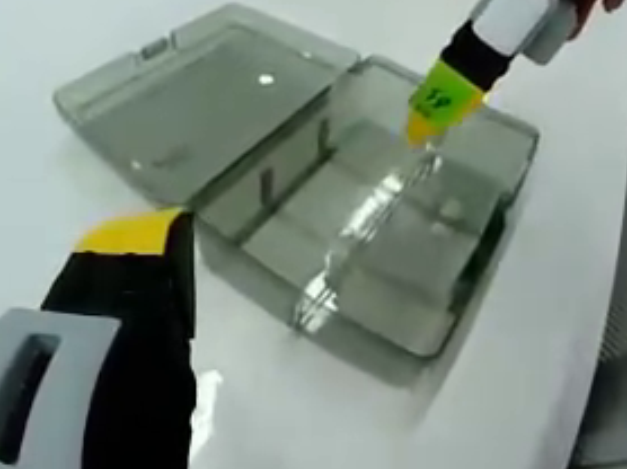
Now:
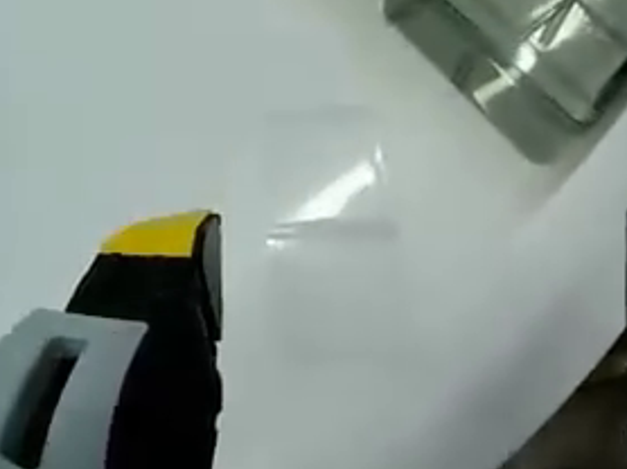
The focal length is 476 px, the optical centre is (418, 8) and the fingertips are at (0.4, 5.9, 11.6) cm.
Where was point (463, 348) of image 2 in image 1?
out of view
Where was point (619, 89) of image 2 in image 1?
[471, 290]
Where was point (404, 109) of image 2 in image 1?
[248, 361]
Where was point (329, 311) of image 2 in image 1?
out of view
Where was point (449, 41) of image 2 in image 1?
[274, 293]
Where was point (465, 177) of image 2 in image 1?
[328, 418]
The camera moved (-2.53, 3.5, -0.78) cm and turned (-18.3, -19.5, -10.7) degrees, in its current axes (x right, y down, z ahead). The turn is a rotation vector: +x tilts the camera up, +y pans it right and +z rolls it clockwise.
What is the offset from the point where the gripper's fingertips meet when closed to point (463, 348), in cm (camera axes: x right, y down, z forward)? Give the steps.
In image 1: out of view, so can't triangulate
Depth by eye ≈ 14.8 cm
Right of the camera ≈ 1.7 cm
Down from the camera ≈ 13.1 cm
From the fingertips = (right, down, depth) - fingertips = (1.7, 13.1, 14.8) - (0.4, 5.9, 11.6) = (1.3, 7.2, 3.2) cm
Between the fingers? no
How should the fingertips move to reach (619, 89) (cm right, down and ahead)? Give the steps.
In image 1: (471, 290)
Lens distortion: too large to triangulate
Depth by eye ≈ 19.5 cm
Right of the camera ≈ 8.9 cm
Down from the camera ≈ 3.6 cm
From the fingertips = (right, down, depth) - fingertips = (8.9, 3.6, 19.5) - (0.4, 5.9, 11.6) = (8.5, -2.3, 7.9) cm
Between the fingers? no
